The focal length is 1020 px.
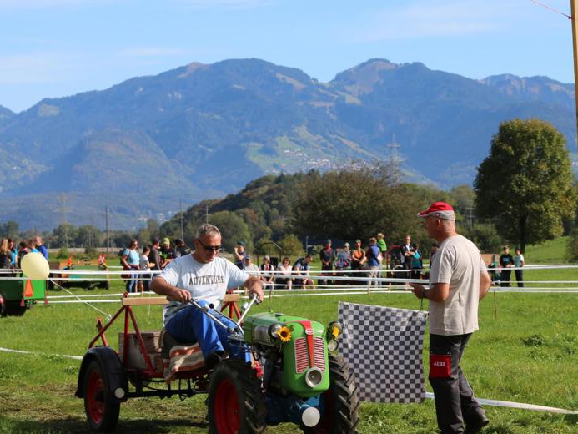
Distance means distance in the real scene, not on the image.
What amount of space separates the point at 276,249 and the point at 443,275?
62.2m

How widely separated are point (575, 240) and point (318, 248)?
19.2 metres

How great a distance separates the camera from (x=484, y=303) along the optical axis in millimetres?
24247

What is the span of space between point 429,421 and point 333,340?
5.90ft

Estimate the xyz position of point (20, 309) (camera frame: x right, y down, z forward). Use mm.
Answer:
(-5873, 2017, 22329)

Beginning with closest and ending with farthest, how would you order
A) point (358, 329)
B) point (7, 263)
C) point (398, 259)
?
point (358, 329)
point (7, 263)
point (398, 259)

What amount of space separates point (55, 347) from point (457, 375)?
8.79m

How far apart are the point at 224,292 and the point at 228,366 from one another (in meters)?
1.24

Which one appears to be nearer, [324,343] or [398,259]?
[324,343]

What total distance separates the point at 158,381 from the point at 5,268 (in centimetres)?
1920

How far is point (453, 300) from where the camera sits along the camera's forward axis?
8452 mm

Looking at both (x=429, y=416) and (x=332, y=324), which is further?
(x=429, y=416)

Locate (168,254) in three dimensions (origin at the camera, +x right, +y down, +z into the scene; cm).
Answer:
(-367, 116, 3111)

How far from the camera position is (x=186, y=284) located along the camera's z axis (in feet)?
29.4

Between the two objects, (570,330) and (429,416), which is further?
(570,330)

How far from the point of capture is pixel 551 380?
38.1 feet

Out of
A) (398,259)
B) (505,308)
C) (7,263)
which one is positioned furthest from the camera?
(398,259)

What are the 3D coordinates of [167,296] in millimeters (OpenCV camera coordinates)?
(-1053, 689, 8810)

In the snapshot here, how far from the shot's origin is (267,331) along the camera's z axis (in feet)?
26.1

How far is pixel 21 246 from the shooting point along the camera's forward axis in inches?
1242

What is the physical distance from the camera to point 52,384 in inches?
481

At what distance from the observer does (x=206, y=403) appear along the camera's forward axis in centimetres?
824

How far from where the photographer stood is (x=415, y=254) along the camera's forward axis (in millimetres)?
33152
